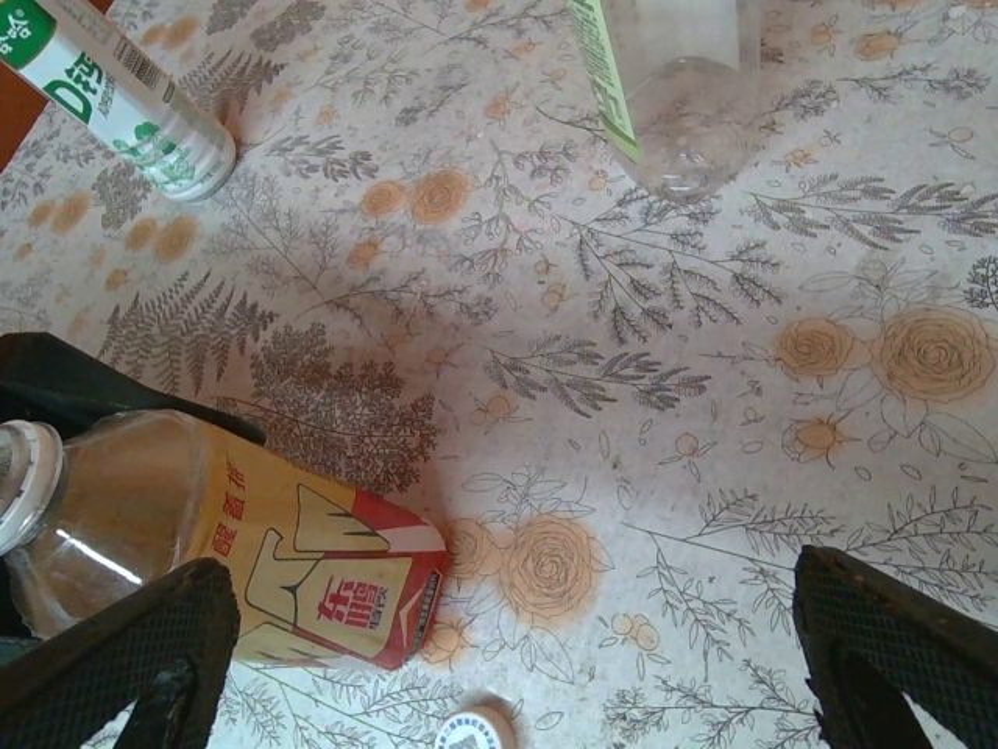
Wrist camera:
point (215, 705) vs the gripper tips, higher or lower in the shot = lower
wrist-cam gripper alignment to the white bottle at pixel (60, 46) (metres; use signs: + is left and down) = (+0.249, -0.086)
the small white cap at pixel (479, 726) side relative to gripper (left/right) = left
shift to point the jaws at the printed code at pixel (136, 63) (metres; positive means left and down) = (+0.228, -0.079)
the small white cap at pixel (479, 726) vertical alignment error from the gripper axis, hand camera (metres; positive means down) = +0.149
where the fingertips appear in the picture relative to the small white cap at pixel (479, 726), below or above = above
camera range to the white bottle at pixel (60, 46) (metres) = 0.335
